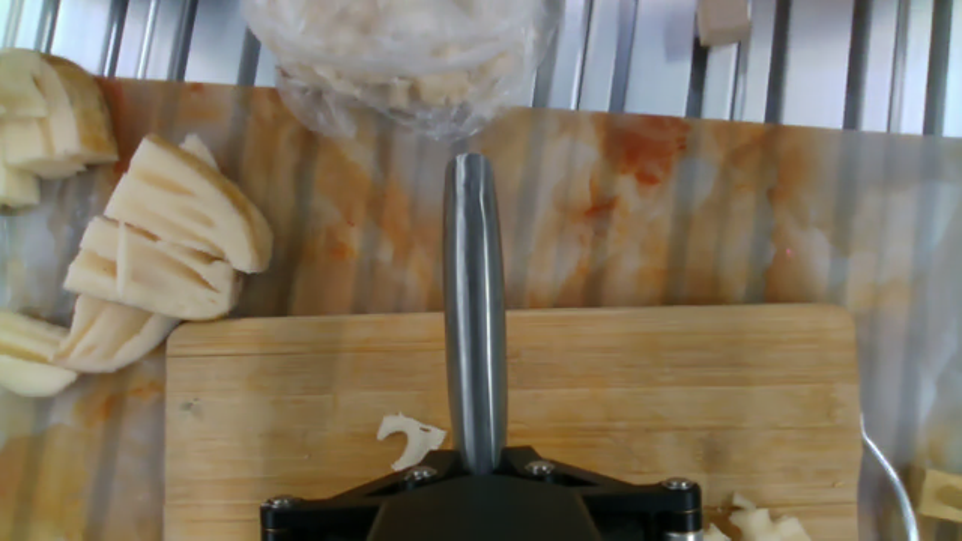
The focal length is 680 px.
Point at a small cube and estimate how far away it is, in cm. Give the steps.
Location: (726, 30)
Endpoints: (698, 23), (750, 23)
Size in the image = 750 - 698 = 52 px
Real size ≈ 2.5 cm
Depth = focal length × real size / size in the image = 680 × 2.5 / 52 = 32.7 cm
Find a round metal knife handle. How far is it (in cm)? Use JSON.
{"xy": [472, 232], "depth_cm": 16.1}
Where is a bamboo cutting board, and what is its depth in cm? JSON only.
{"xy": [699, 392], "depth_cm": 32.8}
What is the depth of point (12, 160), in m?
0.352
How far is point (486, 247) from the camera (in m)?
0.162
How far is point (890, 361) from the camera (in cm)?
34.1
